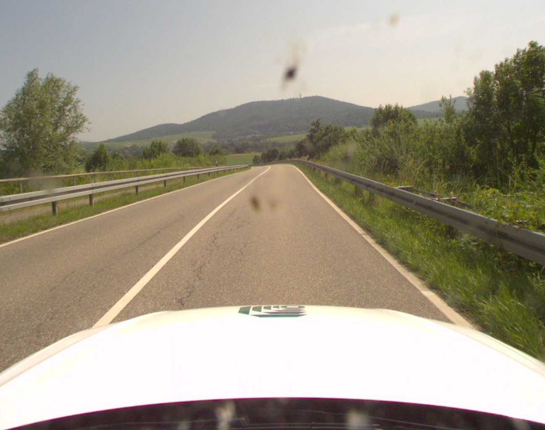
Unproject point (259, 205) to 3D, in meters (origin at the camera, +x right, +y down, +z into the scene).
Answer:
(-0.38, -0.29, 11.25)

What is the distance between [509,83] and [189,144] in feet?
172

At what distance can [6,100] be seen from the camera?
25199mm

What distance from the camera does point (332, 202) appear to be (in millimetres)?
11439

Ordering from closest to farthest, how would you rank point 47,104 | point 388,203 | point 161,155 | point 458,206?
point 458,206 < point 388,203 < point 47,104 < point 161,155

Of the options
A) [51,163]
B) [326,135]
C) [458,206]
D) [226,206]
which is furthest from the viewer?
[326,135]

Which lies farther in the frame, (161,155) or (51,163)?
(161,155)

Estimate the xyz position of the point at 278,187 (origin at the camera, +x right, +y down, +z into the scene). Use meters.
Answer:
(0.23, -1.21, 17.52)

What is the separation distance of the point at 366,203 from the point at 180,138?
5269 cm

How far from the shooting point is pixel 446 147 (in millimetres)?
14014

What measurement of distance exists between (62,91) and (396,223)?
27.2 metres

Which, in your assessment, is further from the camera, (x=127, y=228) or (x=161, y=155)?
(x=161, y=155)

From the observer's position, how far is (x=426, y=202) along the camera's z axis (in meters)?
6.39

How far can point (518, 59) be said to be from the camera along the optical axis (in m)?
11.5

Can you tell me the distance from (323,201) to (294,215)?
8.35 ft

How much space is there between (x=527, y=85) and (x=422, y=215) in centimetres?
763

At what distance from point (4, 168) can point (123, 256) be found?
23187 mm

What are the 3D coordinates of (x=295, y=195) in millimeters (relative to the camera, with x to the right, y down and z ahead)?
(762, -674, 13621)

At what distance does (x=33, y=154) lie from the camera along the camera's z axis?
25.0 metres

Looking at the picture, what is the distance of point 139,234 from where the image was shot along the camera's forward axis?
7.55 m

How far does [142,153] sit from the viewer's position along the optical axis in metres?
45.1

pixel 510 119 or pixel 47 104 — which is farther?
pixel 47 104

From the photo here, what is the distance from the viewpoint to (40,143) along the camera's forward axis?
24.6m
